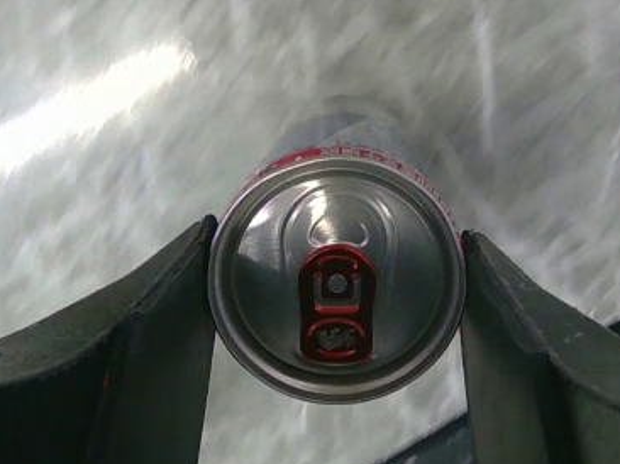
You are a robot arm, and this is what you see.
Not the length, the width: how wide is the can located at (337, 261) (metres)?
Roughly 0.051 m

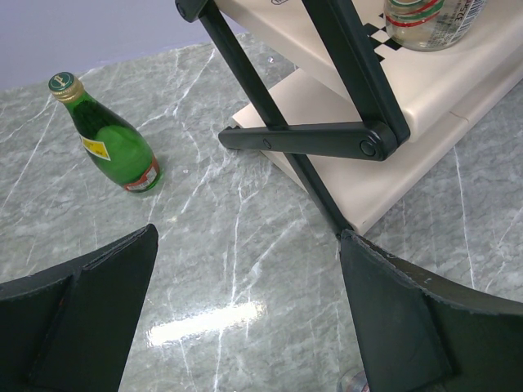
Not the length, the width: how wide is the green bottle located at (115, 146) (metres)?
Roughly 0.052 m

